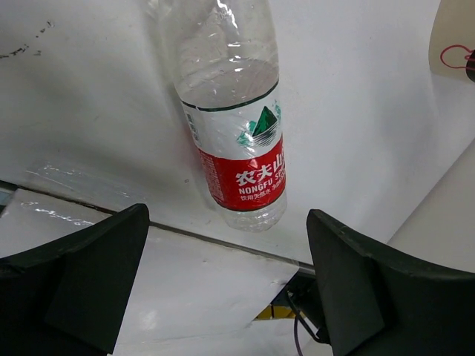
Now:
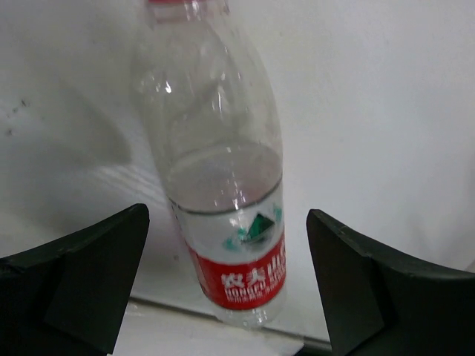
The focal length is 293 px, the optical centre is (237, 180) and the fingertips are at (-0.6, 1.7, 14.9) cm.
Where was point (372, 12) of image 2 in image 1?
out of view
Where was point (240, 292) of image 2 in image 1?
[252, 189]
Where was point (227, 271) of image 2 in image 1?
[241, 168]
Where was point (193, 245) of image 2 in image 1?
[209, 148]
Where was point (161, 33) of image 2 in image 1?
out of view
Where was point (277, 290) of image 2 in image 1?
[280, 189]
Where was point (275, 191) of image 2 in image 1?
[276, 89]
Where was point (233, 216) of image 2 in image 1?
[244, 110]
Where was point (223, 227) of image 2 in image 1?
[236, 122]
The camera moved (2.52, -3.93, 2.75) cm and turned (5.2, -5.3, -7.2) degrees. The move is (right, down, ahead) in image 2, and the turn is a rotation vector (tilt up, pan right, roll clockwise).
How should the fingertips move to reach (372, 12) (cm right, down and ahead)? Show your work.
Match in image 1: out of view, so can't triangulate
Depth ≈ 18.5 cm
Right of the camera ≈ 8.7 cm
Down from the camera ≈ -10.8 cm
From the fingertips = (right, down, depth) - fingertips = (8.7, -10.8, 18.5) - (-0.6, 1.7, 14.9) = (9.3, -12.5, 3.6) cm
Would the fingertips close on that exact spot? no
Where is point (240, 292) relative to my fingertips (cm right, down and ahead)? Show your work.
Match in image 1: (252, 189)
Lens distortion: small
Corrected for the turn = (252, 189) rotated by (-5.2, 5.3, 7.2) degrees = (277, 219)
Shift in y = 219 - 292 = -73 px
Pixels from centre = 219 - 180 = 39 px
Depth = (focal length · move down - pixels from centre · move ahead) / shift = (293 · (-3.93) - 39 · 2.75) / (-73) = (-1151.49 - 107.25) / (-73) = -1258.74 / (-73) = 17.2 cm
Right of the camera = (x - centre x) · depth / focal length = (240 - 237) · 17.2 / 293 = 0.2 cm
Down from the camera = (y - centre y) · depth / focal length = (292 - 180) · 17.2 / 293 = 6.6 cm
From the fingertips = (right, down, depth) - fingertips = (0.2, 6.6, 17.2) - (-0.6, 1.7, 14.9) = (0.8, 4.9, 2.3) cm
Would the fingertips close on that exact spot? no
